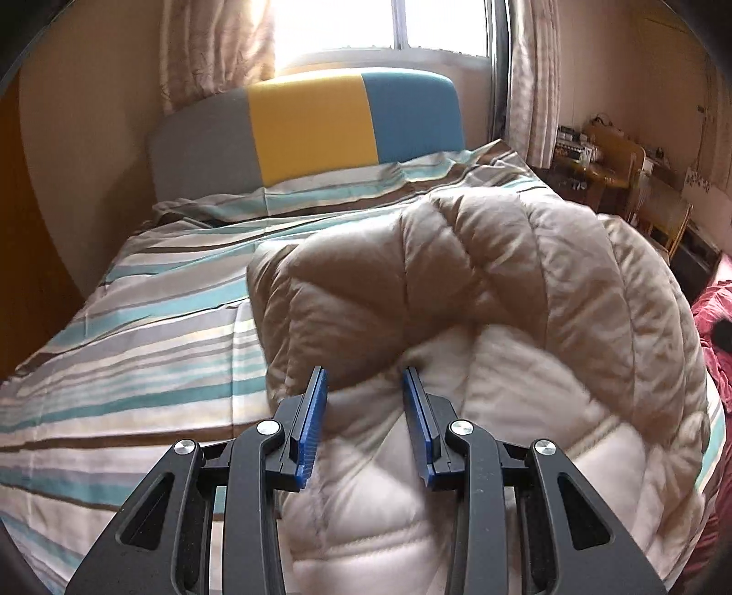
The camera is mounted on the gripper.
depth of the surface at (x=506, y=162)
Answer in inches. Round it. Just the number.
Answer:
30
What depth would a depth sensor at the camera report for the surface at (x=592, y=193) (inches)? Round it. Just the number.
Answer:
40
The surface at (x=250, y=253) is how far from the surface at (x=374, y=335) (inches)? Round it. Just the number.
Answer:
18
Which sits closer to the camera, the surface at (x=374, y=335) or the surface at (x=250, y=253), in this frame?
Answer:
surface at (x=374, y=335)
